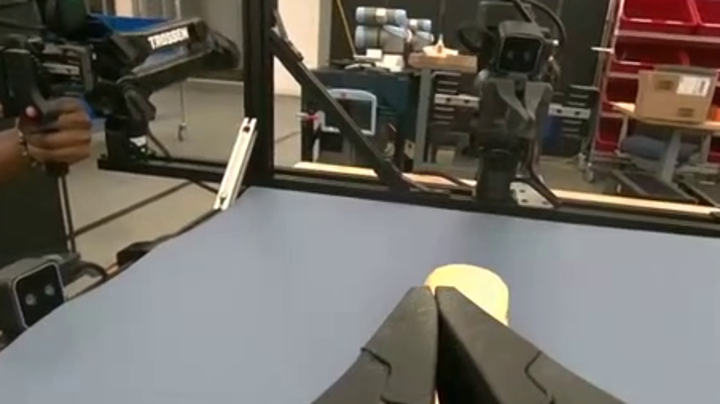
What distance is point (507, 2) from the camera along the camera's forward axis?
606 millimetres

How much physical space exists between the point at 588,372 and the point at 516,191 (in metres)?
0.41

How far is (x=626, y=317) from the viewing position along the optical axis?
0.47 metres

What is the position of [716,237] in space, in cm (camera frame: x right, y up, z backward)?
(48.8, -4.9, -67.4)

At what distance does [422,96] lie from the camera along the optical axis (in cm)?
262.5

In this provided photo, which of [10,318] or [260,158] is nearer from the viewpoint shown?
[10,318]

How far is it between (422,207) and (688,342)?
0.39 m

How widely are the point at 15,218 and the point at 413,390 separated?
8.644 ft

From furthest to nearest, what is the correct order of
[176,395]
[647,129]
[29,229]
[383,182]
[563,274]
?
[647,129], [29,229], [383,182], [563,274], [176,395]

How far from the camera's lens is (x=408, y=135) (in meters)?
2.68

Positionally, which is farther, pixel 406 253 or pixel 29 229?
pixel 29 229

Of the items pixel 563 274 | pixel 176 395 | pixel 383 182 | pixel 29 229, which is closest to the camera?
pixel 176 395

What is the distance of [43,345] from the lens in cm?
39.2

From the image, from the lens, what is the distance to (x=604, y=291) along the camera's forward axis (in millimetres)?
517

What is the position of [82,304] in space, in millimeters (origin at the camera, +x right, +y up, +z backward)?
(-238, -88, -448)

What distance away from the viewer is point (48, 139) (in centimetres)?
59.2

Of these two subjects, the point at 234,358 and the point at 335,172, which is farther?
the point at 335,172

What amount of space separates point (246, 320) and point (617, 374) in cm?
30.5

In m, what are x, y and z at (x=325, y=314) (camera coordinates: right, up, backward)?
(-0.030, -0.100, -0.457)

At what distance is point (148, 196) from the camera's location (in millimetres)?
3273

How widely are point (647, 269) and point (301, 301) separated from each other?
0.40m

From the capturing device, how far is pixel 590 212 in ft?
2.36

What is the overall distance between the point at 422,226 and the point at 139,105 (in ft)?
1.56
